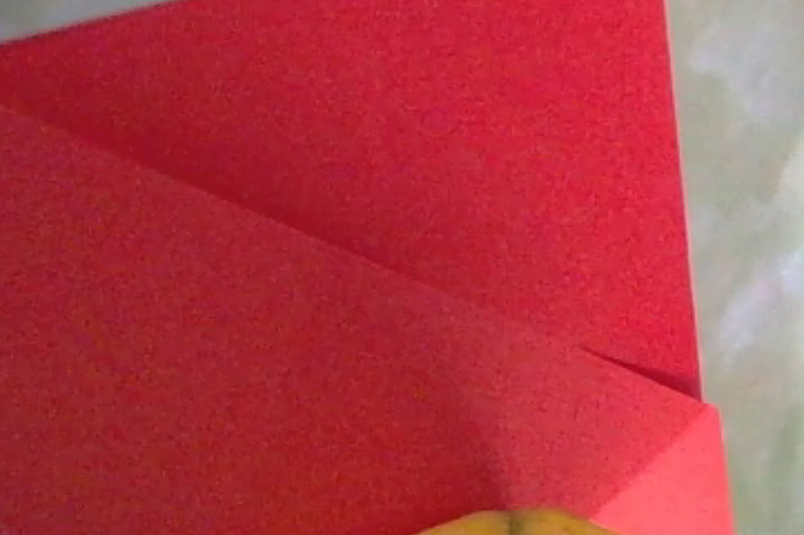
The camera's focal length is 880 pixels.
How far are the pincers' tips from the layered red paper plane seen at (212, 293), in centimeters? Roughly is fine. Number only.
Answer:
4
